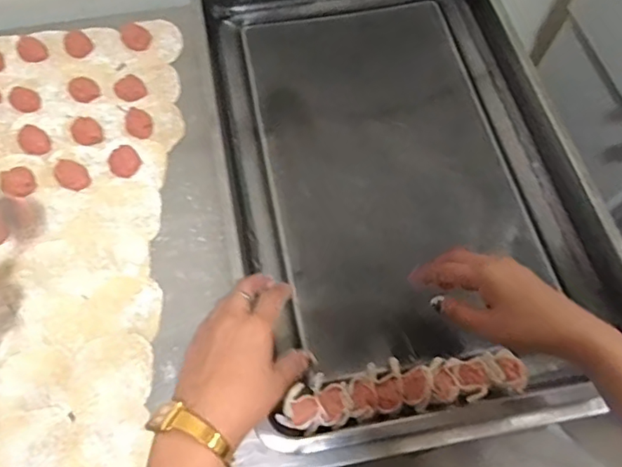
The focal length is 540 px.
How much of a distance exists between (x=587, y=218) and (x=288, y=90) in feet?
1.218

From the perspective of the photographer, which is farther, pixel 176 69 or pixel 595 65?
pixel 595 65

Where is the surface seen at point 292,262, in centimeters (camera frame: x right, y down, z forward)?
(-2.1, 3.1, 58.0)

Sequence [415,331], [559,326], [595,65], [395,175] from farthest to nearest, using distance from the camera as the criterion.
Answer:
1. [595,65]
2. [395,175]
3. [415,331]
4. [559,326]

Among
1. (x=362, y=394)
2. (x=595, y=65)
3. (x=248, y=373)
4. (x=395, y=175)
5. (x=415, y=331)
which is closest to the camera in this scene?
(x=248, y=373)

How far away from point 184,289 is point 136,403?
11.8 centimetres

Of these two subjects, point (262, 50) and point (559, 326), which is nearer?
point (559, 326)

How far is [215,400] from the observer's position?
34.3 centimetres

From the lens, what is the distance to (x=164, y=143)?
2.060ft

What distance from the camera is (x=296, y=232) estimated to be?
0.595 m

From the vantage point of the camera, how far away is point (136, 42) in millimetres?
689

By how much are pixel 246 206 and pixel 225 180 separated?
4.6cm

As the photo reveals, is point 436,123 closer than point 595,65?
Yes

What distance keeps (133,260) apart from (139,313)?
5.8cm

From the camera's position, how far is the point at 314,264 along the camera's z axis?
0.581m

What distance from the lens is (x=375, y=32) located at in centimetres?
69.4

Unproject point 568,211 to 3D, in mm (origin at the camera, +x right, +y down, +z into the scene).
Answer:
(278, -25, 601)

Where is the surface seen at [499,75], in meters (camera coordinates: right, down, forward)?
(0.235, -0.199, 0.678)

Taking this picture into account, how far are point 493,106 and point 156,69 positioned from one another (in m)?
0.430

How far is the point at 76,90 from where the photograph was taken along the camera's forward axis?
0.632m

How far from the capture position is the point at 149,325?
544mm

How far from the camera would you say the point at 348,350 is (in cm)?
54.3

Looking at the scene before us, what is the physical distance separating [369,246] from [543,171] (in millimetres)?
221
